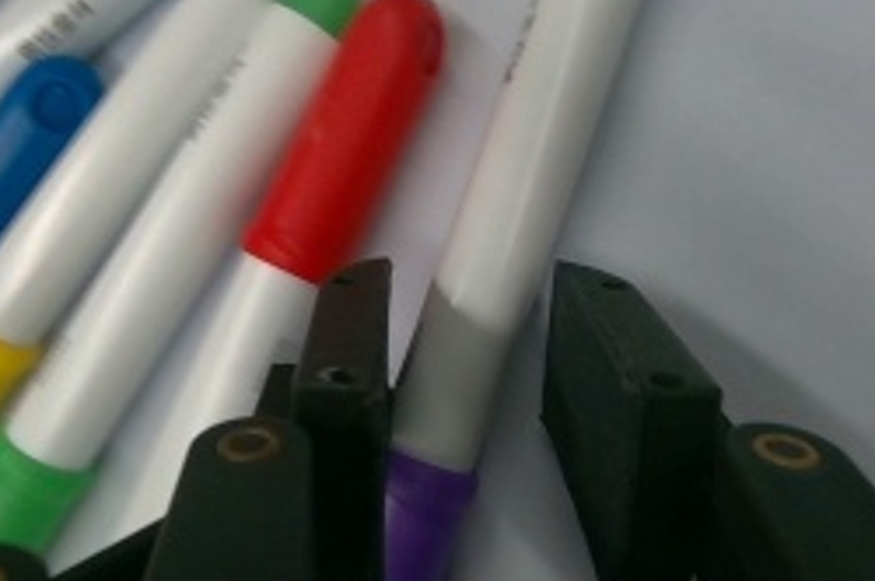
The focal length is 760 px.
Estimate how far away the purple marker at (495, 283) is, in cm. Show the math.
Physical size ≈ 1.4 cm
Opposite edges: (441, 265), (534, 297)
Apparent size = √((534 - 441)² + (297 - 265)²) = 98 px
Depth = focal length · physical size / apparent size = 760 · 1.4 / 98 = 10.9 cm
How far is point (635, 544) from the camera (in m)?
0.072
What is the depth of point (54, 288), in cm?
13.0
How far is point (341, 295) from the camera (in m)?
0.094
